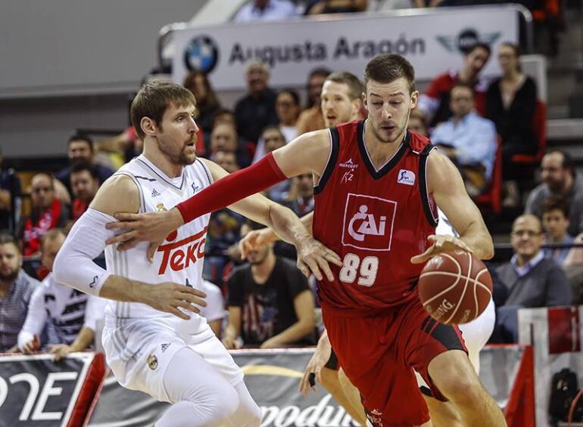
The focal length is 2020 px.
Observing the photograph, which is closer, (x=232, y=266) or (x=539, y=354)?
(x=539, y=354)

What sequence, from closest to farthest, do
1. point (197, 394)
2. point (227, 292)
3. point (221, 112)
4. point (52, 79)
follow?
point (197, 394) < point (227, 292) < point (221, 112) < point (52, 79)

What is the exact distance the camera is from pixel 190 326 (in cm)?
1051

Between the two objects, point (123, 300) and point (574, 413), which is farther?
point (574, 413)

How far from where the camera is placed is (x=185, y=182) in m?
10.9

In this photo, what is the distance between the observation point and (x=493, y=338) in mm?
15687

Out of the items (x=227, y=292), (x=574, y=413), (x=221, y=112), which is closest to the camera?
(x=574, y=413)

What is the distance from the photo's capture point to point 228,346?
1602 centimetres

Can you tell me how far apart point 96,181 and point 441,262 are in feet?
37.9

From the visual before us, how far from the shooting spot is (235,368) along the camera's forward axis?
1073 centimetres

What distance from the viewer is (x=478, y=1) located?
24266 mm

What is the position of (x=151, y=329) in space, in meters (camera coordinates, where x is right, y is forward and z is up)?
(-0.71, 10.24, -0.59)

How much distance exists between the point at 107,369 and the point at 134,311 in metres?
4.51

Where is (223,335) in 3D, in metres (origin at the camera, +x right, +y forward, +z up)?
(-0.56, 16.73, -1.01)

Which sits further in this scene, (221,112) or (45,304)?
(221,112)

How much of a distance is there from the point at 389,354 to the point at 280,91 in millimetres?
12880

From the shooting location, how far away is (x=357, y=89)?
13.1 metres

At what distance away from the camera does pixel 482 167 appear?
20062 mm

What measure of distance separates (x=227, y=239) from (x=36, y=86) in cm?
1292

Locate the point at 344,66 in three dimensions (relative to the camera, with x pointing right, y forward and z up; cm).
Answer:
(60, 2306, 169)

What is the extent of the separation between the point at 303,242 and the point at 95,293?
1.09 metres

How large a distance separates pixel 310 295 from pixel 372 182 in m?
5.92

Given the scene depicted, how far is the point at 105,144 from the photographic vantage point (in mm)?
23906
